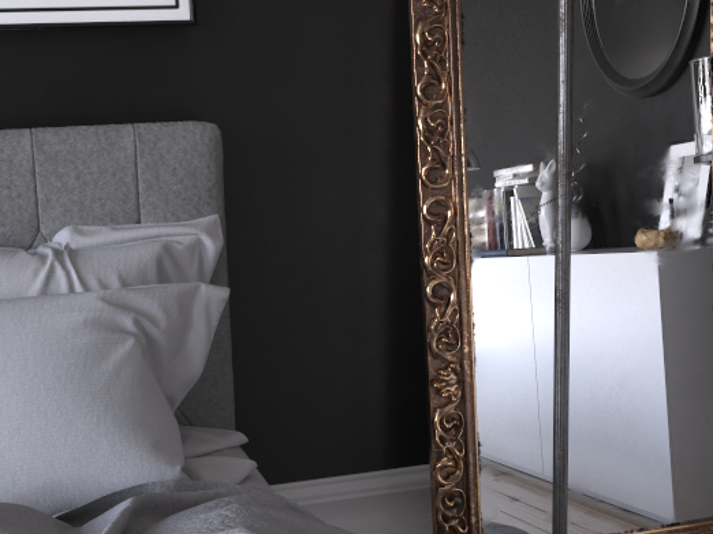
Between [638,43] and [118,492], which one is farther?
[638,43]

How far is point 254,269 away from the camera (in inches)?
122

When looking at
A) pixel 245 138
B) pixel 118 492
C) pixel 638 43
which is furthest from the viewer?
pixel 638 43

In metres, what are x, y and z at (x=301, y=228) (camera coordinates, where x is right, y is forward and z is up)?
(-0.14, 3.11, 0.10)

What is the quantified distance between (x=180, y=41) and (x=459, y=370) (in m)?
1.08

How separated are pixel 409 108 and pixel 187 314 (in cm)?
93

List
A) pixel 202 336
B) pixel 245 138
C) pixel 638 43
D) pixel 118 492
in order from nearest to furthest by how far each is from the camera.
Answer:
pixel 118 492, pixel 202 336, pixel 245 138, pixel 638 43

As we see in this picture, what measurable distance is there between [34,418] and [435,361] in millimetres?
1210

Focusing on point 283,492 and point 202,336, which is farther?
point 283,492

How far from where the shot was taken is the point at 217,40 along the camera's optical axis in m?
2.97

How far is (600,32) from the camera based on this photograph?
3192mm

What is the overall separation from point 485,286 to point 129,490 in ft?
4.09

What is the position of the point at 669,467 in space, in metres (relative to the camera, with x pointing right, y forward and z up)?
(0.87, 3.35, -0.56)

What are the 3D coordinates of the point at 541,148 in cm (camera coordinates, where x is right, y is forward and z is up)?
(48, 316, 31)

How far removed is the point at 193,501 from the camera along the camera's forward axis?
2.22m

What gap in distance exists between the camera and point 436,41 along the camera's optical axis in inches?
119

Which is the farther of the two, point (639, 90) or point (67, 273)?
point (639, 90)

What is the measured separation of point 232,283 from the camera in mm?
3080

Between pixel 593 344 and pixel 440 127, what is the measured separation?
0.73m

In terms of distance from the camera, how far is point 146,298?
2.47 metres

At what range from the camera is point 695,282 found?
3336 millimetres

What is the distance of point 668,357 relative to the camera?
3326mm

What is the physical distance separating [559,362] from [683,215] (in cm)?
88
